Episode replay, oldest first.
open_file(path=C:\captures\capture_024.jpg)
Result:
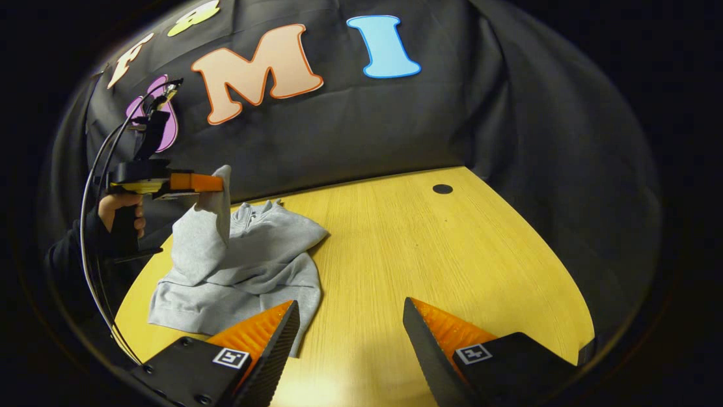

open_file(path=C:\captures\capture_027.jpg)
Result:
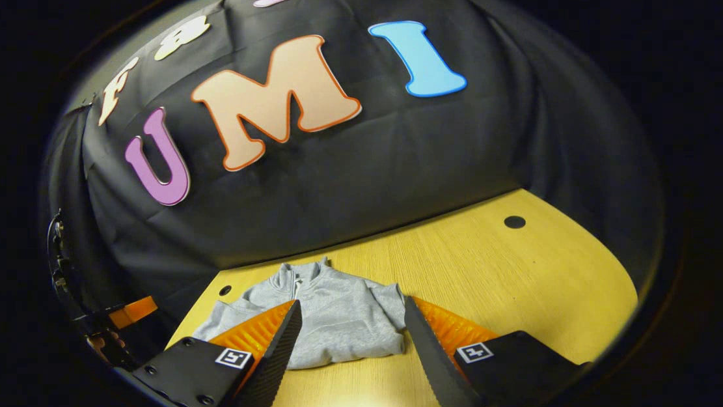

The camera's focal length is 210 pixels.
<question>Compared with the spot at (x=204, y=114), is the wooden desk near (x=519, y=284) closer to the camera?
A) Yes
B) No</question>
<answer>A</answer>
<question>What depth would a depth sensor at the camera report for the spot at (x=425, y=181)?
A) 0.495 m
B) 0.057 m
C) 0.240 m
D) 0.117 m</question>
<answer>A</answer>
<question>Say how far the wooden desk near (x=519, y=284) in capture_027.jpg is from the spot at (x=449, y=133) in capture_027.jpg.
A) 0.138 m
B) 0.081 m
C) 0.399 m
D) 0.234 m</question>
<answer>C</answer>
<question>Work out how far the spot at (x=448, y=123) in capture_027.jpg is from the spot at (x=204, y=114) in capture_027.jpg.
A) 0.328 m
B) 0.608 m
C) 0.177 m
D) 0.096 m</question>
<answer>B</answer>
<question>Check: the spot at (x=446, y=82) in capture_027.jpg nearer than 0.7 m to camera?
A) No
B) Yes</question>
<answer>B</answer>
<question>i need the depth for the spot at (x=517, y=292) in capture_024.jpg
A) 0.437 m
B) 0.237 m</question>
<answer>B</answer>
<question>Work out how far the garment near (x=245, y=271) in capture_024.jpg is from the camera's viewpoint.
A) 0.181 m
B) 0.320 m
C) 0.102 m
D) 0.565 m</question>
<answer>B</answer>
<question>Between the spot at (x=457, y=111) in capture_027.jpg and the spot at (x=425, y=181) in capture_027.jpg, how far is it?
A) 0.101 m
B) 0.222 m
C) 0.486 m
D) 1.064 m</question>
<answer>B</answer>
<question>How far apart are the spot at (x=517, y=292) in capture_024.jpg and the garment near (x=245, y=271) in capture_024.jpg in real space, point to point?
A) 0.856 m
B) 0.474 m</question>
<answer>B</answer>
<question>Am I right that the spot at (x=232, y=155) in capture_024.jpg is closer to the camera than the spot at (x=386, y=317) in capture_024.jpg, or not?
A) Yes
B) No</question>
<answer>B</answer>
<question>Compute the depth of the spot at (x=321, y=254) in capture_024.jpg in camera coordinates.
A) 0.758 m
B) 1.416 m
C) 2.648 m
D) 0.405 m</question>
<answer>D</answer>
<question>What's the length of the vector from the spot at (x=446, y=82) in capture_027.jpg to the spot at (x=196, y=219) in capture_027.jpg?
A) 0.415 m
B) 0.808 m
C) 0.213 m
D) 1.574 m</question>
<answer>B</answer>
